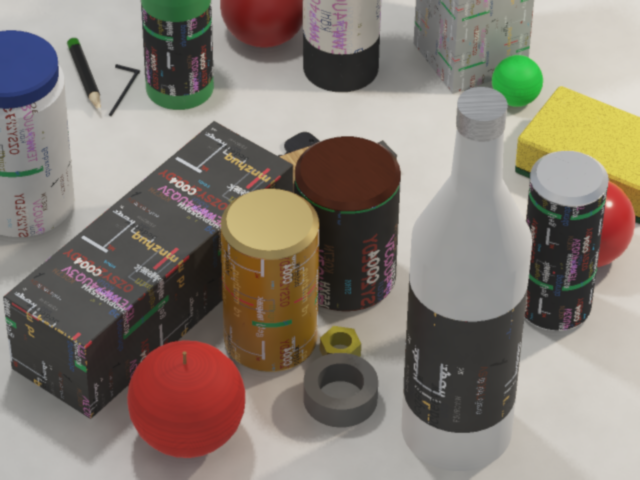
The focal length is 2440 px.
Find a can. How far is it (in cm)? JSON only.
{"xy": [352, 218], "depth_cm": 167.3}
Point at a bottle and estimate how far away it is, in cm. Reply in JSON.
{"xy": [466, 301], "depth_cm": 152.5}
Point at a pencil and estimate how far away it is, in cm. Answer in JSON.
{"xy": [84, 72], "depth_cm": 190.6}
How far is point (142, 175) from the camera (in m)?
1.840
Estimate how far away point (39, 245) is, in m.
1.788
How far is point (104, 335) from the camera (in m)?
1.634
